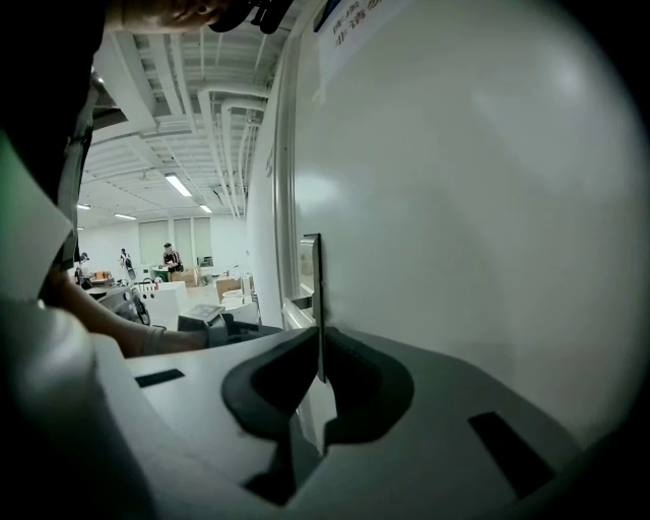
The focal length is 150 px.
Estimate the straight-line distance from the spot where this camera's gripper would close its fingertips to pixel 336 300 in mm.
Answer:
133

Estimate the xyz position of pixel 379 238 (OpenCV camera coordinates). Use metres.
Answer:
(0.055, -0.021, 0.151)

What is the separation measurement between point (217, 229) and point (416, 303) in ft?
18.575

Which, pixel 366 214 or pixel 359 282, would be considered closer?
pixel 366 214

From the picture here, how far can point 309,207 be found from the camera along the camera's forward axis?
29.6 centimetres

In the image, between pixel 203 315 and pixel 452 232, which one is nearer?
pixel 452 232

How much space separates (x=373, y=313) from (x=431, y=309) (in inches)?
2.82

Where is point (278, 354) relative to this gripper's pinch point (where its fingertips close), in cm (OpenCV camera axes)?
(-1.6, -0.4, -3.8)

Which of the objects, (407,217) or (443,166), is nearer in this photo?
(443,166)

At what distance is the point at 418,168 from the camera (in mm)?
101

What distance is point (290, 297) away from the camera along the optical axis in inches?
16.88

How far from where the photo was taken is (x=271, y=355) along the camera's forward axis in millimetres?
67

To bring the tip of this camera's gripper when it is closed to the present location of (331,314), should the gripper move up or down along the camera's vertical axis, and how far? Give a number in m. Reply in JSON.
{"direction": "down", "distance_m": 0.042}

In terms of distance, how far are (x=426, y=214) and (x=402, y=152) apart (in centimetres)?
6.0

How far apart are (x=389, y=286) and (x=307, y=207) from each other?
0.753 ft

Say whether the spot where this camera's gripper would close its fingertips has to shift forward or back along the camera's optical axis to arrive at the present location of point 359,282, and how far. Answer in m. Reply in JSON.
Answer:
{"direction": "forward", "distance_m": 0.080}

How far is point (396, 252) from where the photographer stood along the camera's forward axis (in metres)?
0.134

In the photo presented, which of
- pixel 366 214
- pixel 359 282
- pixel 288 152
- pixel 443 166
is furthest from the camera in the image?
pixel 288 152

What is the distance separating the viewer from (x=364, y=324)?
0.182 metres

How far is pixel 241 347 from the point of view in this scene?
0.070 m

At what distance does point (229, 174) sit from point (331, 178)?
2.607 meters

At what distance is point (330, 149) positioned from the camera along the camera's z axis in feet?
0.685

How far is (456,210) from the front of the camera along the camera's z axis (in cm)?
8.3

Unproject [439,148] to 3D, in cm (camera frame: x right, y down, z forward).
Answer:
(8.3, -8.0, 8.2)

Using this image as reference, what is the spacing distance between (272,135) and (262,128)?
643mm

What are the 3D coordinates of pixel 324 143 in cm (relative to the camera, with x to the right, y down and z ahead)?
(-0.1, -19.2, 22.2)

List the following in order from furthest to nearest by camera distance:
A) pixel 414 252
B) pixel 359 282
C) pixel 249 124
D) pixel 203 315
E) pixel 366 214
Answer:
pixel 249 124 → pixel 203 315 → pixel 359 282 → pixel 366 214 → pixel 414 252
